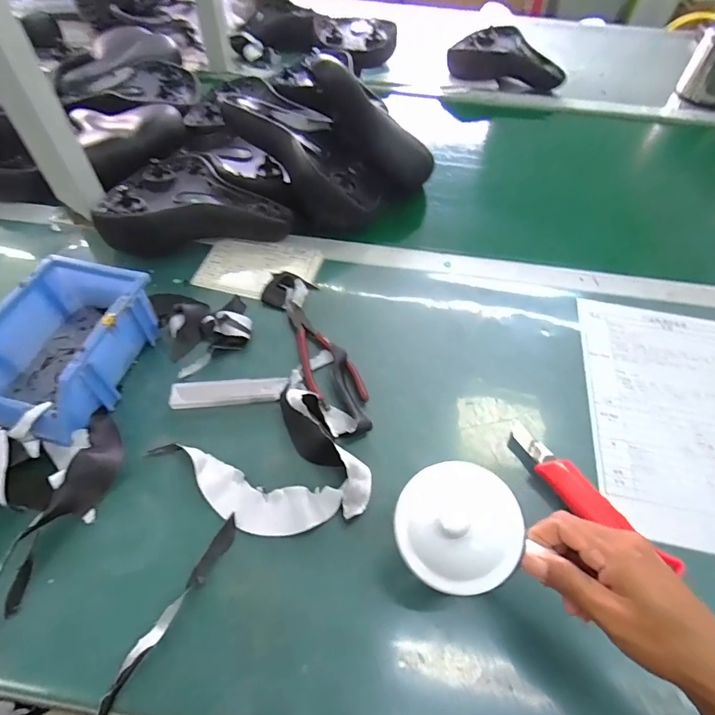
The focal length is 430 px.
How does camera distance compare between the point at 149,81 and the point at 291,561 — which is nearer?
the point at 291,561

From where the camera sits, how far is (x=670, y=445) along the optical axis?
44.4 cm

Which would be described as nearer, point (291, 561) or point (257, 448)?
point (291, 561)

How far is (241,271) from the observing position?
22.62 inches

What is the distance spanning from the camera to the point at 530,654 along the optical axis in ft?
1.180

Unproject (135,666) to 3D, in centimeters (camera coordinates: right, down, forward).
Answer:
(-16.1, 22.4, 31.3)

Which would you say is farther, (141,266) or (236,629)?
(141,266)

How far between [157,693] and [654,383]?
1.812 feet

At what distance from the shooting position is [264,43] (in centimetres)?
100.5

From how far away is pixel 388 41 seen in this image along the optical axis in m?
0.957

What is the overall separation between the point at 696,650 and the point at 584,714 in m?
0.166

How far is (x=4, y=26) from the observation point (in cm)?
44.4

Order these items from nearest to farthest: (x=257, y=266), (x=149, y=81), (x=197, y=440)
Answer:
(x=197, y=440) < (x=257, y=266) < (x=149, y=81)

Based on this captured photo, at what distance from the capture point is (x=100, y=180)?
61.8cm

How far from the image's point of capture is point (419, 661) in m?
0.346

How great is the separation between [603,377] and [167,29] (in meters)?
1.249

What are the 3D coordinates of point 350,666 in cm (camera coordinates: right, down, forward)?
(-0.5, 24.1, 33.6)

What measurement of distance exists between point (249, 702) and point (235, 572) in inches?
3.46

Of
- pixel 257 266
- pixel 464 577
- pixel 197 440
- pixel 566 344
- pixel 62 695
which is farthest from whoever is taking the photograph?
pixel 257 266

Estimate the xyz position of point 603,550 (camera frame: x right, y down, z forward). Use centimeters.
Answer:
(15.1, 11.8, 26.4)

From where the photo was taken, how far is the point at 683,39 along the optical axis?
1.047 meters

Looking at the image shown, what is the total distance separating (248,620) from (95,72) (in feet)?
3.368

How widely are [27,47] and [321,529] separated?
1.952ft
